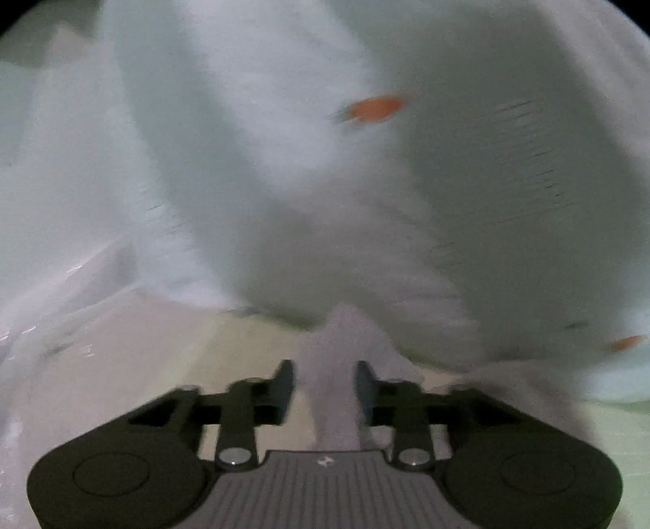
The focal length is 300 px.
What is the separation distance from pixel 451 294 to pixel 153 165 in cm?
42.8

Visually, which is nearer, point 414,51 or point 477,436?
point 477,436

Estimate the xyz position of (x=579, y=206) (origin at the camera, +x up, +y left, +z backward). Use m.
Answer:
(0.091, -0.254, -0.220)

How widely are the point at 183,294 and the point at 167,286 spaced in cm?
3.5

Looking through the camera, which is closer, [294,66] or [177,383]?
[294,66]

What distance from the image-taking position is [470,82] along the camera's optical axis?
197 mm

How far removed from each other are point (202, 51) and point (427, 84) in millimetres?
234

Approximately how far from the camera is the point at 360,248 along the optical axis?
0.34 metres

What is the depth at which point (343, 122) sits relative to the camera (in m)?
0.26

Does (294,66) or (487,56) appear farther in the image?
(294,66)

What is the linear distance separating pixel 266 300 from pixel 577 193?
1.373ft

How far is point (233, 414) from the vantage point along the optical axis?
0.261 ft

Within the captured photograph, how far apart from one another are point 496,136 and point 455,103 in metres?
0.05

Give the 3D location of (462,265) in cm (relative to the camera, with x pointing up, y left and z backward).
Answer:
(3.5, -15.5, -32.6)

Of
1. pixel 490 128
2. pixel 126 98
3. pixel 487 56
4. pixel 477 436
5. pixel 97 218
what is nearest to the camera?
pixel 477 436

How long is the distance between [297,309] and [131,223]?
1.004ft

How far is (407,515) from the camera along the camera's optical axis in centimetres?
4.3

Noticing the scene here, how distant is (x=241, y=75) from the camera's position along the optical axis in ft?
0.80

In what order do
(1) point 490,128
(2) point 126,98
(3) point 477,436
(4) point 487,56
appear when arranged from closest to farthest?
(3) point 477,436 < (4) point 487,56 < (1) point 490,128 < (2) point 126,98

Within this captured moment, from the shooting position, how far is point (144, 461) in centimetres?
5.3

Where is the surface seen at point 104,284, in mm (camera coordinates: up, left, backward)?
(21, 385, -432)

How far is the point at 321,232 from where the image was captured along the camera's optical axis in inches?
13.54

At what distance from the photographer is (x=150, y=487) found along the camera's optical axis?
0.148 feet
